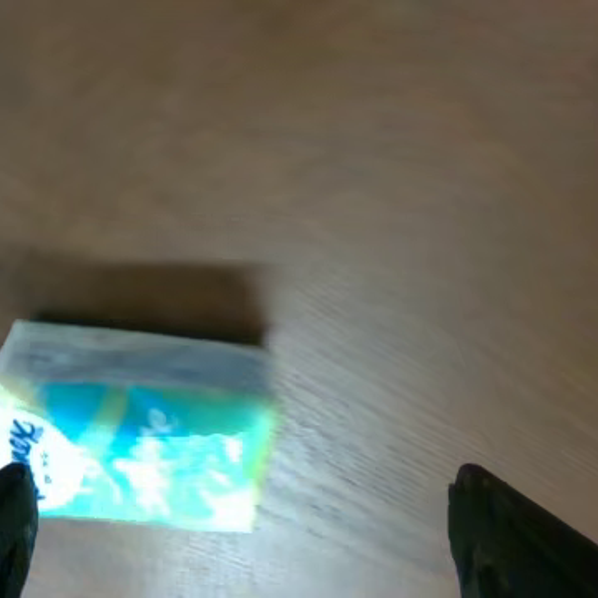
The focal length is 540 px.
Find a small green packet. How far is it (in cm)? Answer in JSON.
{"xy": [133, 427], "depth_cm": 13.1}
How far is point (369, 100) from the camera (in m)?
0.132
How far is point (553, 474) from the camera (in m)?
0.194
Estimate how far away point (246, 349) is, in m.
0.159
